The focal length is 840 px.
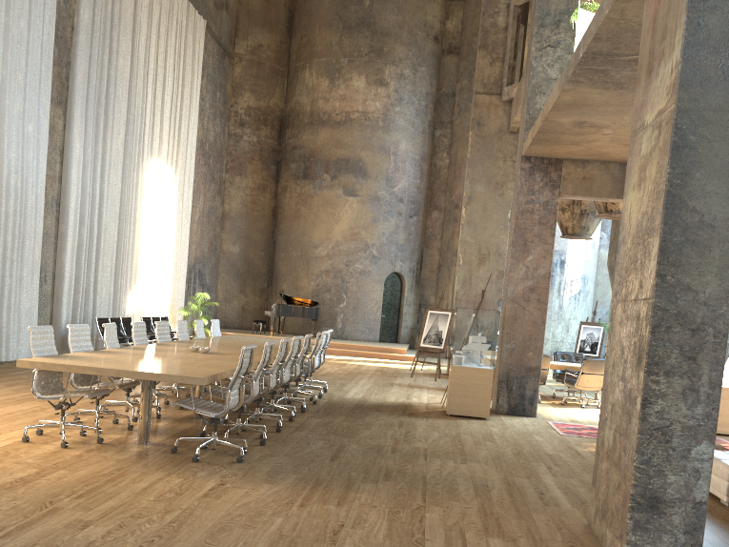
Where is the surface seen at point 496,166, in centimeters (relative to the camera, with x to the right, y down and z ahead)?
(303, -242, 1970)

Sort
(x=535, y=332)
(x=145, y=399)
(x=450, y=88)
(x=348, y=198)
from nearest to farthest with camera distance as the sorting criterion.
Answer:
(x=145, y=399) → (x=535, y=332) → (x=348, y=198) → (x=450, y=88)

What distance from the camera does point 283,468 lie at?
705 centimetres

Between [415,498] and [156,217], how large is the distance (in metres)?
15.0

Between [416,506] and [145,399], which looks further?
[145,399]

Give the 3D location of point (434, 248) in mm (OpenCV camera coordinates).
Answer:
(2299, -807, 28145)

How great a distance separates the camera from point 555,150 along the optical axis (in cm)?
1210

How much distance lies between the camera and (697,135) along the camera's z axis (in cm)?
500

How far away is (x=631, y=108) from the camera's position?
9.53m

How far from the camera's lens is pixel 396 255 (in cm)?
2690

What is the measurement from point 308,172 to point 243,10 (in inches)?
215

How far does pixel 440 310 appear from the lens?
18.1 metres

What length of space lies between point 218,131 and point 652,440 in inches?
884

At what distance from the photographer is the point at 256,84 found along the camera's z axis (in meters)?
27.5

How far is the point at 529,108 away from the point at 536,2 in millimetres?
1517

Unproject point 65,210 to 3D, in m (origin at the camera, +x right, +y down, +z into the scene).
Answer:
(-5.45, -1.15, 15.28)

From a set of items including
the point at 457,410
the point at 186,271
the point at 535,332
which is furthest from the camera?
the point at 186,271

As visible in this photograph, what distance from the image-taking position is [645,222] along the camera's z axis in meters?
5.37

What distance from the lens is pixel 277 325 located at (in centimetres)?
2527

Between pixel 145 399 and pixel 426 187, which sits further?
pixel 426 187

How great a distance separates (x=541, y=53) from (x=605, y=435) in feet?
27.1

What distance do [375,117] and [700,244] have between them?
72.8ft

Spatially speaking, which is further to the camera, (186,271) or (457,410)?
(186,271)
